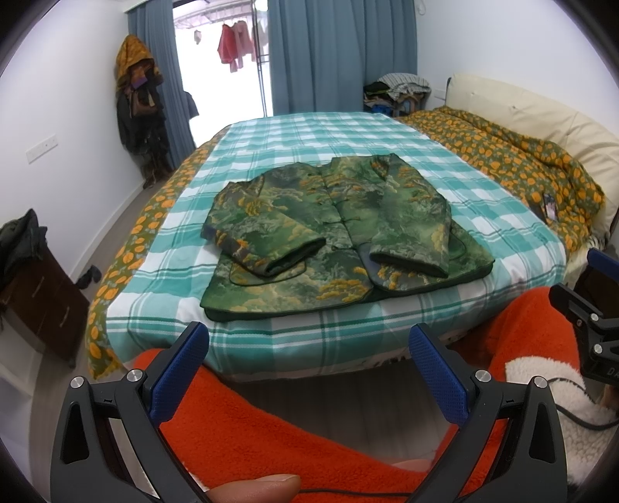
* **the spot at pixel <353, 426> distance to camera (cm):** 61.5
* **depth to the spot at pixel <233, 352> (cm):** 35.0
* **the spot at pixel <233, 84> / the spot at pixel <233, 352> distance (cm):** 391.4
